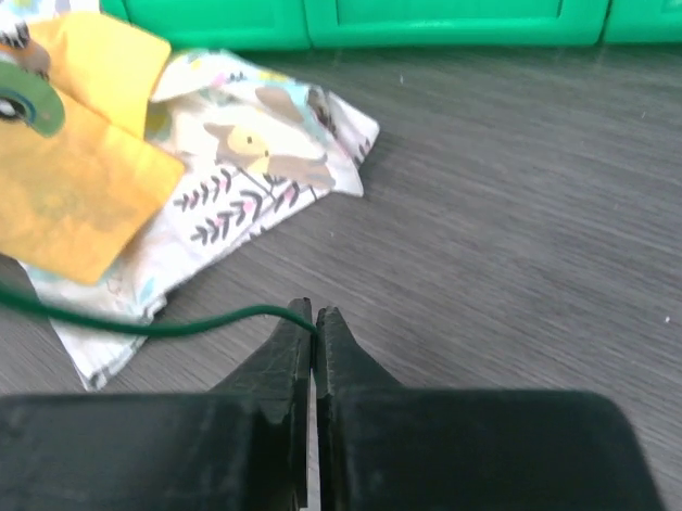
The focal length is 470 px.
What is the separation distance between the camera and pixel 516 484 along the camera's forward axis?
3.1 centimetres

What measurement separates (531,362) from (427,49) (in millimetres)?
155

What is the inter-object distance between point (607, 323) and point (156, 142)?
0.234 m

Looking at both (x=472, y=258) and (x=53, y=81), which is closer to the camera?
(x=472, y=258)

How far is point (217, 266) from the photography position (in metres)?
0.240

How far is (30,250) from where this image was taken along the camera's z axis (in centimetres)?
20.7

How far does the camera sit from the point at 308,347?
0.106 m

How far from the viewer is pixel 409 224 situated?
0.703 ft

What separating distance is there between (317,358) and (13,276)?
10.66 inches

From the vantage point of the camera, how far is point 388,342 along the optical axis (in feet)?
0.669

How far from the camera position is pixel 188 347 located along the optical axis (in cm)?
23.4

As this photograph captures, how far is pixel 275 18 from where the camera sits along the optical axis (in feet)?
0.713

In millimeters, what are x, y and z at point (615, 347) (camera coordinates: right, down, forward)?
(102, 35, 178)

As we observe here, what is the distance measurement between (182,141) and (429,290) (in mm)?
152

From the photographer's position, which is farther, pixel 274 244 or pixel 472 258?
pixel 274 244

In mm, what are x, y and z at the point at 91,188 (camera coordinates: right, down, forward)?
(-123, -33, 226)

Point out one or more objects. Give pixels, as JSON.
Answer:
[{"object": "dark green cable", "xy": [86, 318]}]

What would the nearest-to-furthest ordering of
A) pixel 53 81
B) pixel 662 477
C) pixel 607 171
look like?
pixel 662 477
pixel 607 171
pixel 53 81
